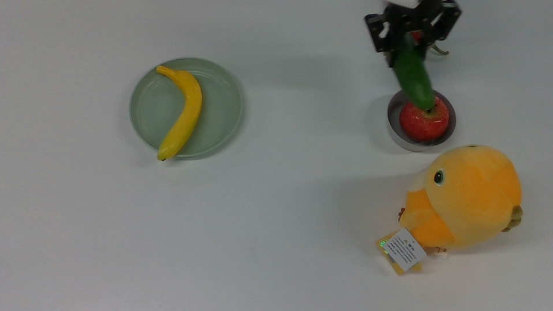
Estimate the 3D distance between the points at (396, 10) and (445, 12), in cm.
9.0
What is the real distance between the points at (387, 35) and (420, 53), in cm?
6.7
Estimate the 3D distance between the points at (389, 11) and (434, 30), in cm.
10.0
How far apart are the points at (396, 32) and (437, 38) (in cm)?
7.2
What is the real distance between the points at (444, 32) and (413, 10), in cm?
10.2
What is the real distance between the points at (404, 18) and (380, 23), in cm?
3.4
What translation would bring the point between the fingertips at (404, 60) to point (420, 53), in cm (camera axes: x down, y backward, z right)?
-0.9, 1.7, 2.1
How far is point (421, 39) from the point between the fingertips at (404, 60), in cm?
4.4
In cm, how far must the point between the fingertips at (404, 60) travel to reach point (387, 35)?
6.4
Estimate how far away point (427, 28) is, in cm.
75.4
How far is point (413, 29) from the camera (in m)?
0.759
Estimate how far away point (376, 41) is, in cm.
76.7
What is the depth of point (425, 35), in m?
0.767
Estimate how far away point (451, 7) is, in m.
0.746
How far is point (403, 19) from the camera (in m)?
0.738
